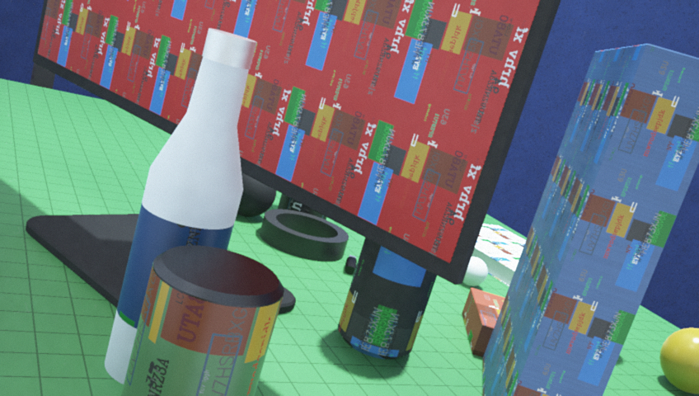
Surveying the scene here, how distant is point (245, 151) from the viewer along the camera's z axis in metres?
0.58

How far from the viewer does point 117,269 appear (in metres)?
0.61

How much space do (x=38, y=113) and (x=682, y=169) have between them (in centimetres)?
95.6

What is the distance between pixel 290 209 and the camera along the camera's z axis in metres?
0.92

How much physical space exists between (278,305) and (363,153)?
15.4 centimetres

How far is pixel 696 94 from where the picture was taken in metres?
0.41

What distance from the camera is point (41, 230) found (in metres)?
0.64

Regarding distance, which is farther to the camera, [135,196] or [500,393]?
[135,196]

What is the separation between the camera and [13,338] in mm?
477

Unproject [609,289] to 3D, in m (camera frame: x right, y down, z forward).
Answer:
(0.160, 0.057, 0.442)

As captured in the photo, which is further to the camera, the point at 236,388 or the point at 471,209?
the point at 471,209

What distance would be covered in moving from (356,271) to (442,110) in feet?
0.65

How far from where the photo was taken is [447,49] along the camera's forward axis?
465mm

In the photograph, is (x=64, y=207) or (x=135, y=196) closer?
(x=64, y=207)

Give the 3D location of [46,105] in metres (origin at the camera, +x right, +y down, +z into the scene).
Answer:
(-0.491, -0.150, 1.164)

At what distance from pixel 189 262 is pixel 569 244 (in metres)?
0.23

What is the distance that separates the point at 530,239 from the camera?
2.030 feet
